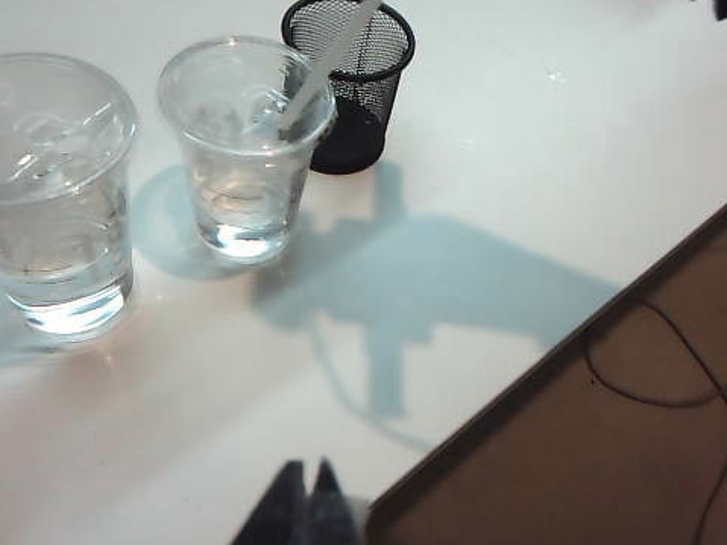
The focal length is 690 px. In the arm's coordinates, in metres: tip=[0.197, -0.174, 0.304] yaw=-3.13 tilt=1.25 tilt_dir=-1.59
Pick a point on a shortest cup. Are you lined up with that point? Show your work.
Shortest cup: pixel (226, 90)
Where the gripper would land if it went straight down: below the picture
Gap right in the picture ~ -0.060 m
Gap up in the picture ~ 0.267 m
Picture right, in the arm's axes = (cos(yaw), sin(yaw)) = (cos(-3.13), sin(-3.13)) = (-1.000, -0.012)
Picture up, in the arm's axes = (-sin(yaw), cos(yaw)) = (0.012, -1.000)
Move = gap right * picture right + gap up * picture up = -0.060 * (-1.000, -0.012) + 0.267 * (0.012, -1.000) = (0.063, -0.266) m
New position = tip + move = (0.197, -0.174) + (0.063, -0.266) = (0.260, -0.440) m
Length of the move = sqrt(0.063**2 + (-0.266)**2) = 0.273 m
Lined up (within 0.02 m)? 0.273 >= 0.02, so no
